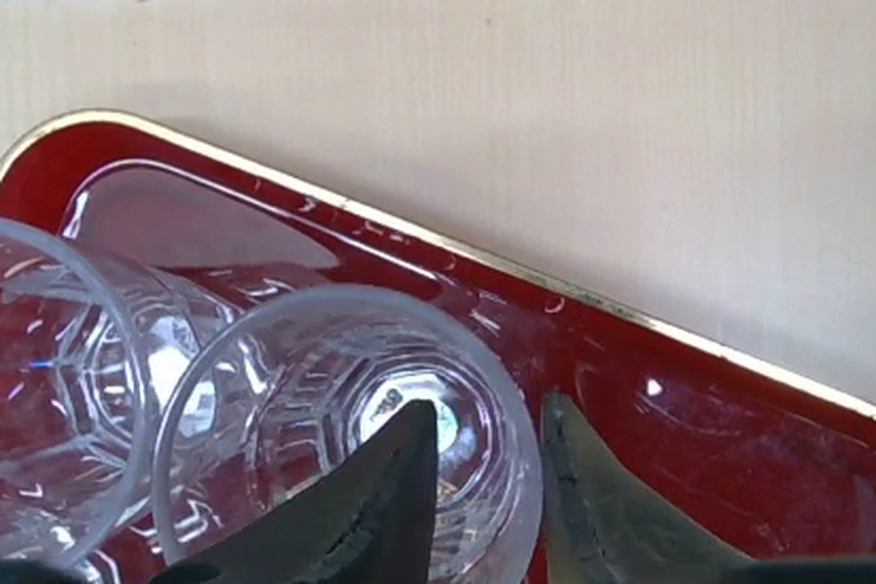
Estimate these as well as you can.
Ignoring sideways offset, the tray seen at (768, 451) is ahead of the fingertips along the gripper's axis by 2.0 centimeters.
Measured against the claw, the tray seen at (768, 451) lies right.
